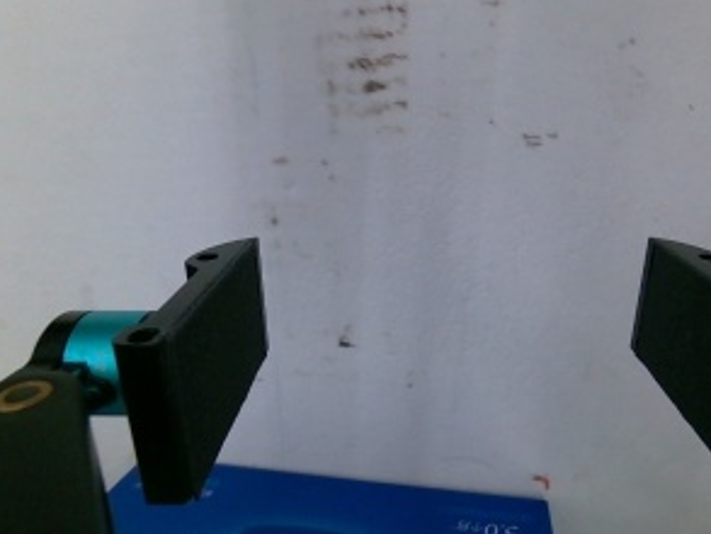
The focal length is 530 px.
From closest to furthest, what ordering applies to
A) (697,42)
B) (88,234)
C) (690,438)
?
(697,42)
(690,438)
(88,234)

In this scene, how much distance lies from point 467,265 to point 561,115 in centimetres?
8.6

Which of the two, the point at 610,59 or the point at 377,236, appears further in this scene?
the point at 377,236

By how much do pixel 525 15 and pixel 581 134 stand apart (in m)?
0.060

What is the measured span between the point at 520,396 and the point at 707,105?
6.69 inches

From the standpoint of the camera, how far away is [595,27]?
225 mm

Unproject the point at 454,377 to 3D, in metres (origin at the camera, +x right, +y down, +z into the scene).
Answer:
(0.055, 0.060, 0.284)

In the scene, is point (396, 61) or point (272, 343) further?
point (272, 343)

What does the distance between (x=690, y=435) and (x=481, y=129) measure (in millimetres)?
197

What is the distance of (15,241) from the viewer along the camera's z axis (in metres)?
0.316

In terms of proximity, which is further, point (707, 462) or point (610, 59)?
point (707, 462)

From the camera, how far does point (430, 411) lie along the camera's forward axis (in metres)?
0.292

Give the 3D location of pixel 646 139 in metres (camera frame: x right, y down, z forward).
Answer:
(0.136, -0.060, 0.233)

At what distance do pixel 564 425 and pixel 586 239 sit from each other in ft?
0.343

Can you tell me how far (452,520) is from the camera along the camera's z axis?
28.3 cm

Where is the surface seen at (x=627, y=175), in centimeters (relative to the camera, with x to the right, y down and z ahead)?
(13.0, -4.3, 23.9)

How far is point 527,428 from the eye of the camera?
283mm

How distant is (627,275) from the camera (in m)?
0.251

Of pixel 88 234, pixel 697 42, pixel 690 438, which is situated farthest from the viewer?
pixel 88 234

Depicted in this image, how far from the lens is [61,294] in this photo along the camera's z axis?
0.319m

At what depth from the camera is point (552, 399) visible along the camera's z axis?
0.906ft

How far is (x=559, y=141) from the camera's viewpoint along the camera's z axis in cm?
24.1

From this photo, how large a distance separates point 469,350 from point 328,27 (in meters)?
0.177
